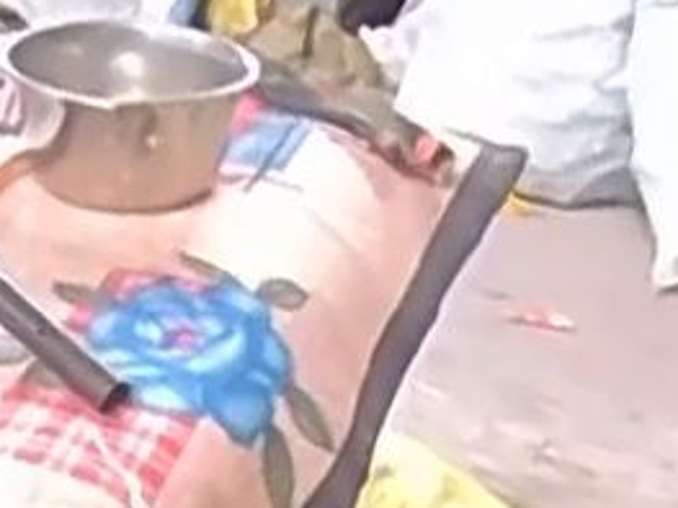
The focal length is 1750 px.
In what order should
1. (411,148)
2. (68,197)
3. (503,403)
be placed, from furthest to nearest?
1. (503,403)
2. (411,148)
3. (68,197)

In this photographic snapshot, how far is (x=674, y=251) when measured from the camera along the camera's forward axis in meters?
2.38

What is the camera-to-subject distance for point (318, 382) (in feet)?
2.53

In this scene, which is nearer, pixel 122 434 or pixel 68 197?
pixel 122 434

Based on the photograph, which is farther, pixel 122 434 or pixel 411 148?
pixel 411 148

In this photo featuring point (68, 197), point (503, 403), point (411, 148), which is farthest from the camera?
point (503, 403)

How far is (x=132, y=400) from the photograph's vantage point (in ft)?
2.16

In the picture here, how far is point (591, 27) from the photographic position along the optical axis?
93.82 inches

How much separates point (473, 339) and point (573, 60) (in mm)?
562

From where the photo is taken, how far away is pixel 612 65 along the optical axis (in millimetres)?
2385

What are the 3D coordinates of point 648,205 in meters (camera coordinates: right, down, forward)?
(0.410, -0.064, 2.395)

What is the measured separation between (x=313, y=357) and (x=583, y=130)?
1744 mm

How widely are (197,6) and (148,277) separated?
2090 mm

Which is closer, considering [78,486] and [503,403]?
[78,486]

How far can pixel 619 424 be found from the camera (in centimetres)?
185.4

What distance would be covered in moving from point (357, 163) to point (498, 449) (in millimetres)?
905

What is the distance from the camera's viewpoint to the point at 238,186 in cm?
87.5

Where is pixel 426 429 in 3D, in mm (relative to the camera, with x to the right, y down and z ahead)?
(92, 185, 1859)

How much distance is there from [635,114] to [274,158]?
1.57 m

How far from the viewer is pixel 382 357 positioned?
853 mm

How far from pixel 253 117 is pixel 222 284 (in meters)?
0.23

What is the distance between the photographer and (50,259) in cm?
76.4

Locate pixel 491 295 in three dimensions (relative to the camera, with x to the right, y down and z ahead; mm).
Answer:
(185, 51, 2174)
